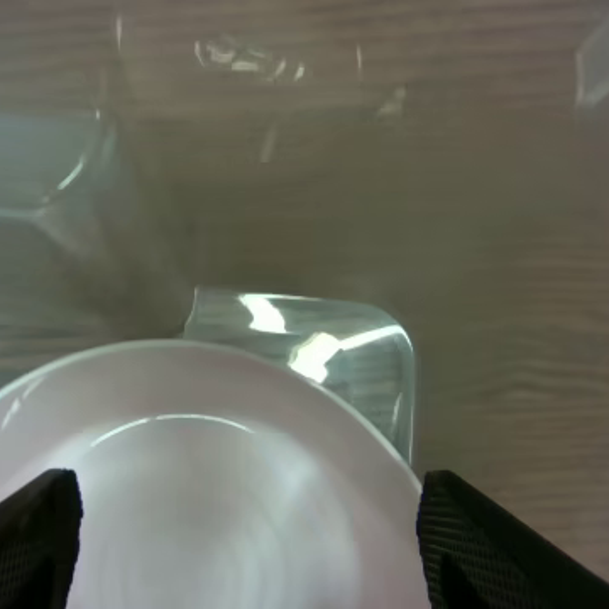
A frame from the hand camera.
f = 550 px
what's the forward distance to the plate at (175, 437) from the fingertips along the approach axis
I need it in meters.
0.043 m
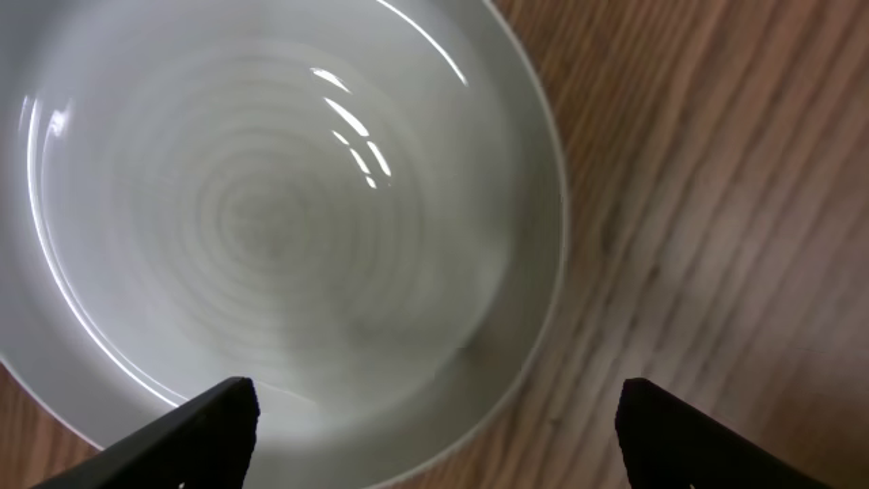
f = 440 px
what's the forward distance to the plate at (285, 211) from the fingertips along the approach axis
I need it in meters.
0.066 m
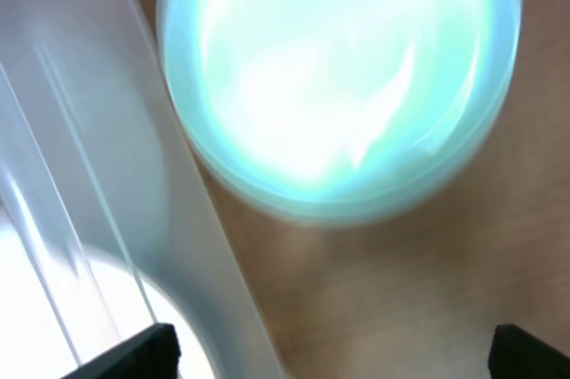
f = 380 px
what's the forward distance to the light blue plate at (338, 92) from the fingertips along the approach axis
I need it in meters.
0.152 m
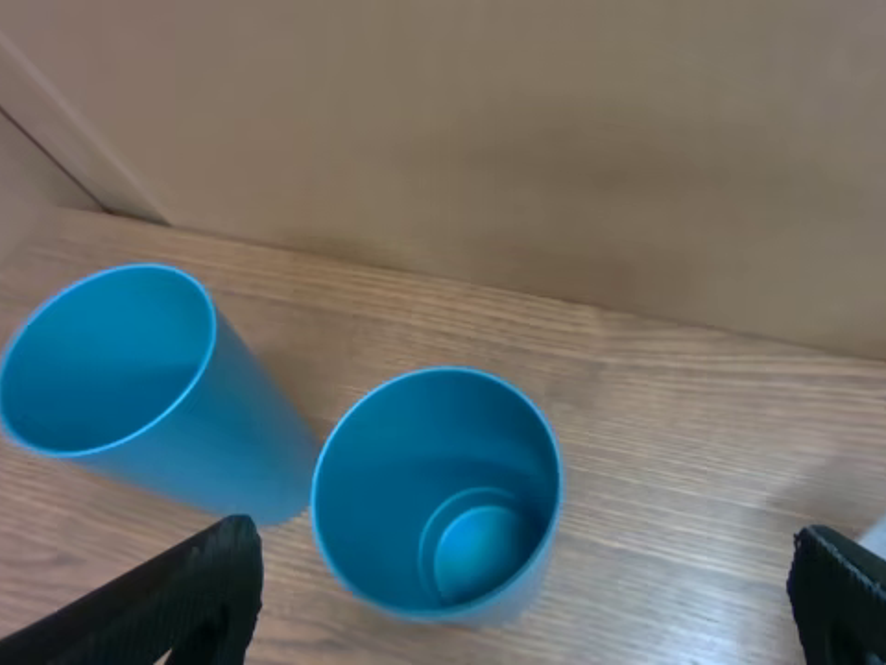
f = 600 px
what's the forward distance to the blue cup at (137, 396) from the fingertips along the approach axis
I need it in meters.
0.194 m
